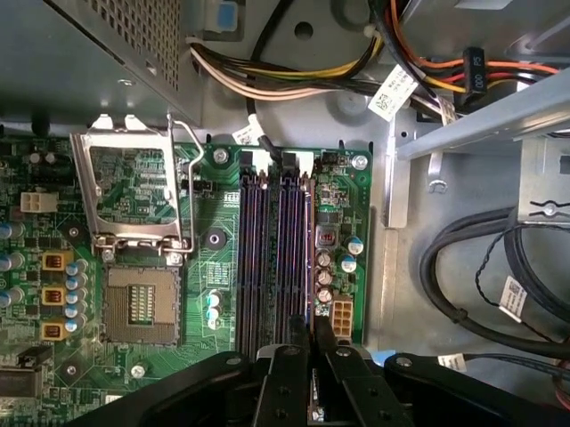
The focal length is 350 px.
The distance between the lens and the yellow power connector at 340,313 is 17.8 cm.
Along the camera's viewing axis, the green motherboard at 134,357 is 18.9 cm out.
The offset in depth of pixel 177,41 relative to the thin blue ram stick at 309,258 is -2.7 cm.
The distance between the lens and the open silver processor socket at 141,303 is 18.6 cm.
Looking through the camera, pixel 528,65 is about 16.5 cm away.
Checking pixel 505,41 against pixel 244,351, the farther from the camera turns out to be pixel 244,351.
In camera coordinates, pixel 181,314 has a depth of 18.7 cm.
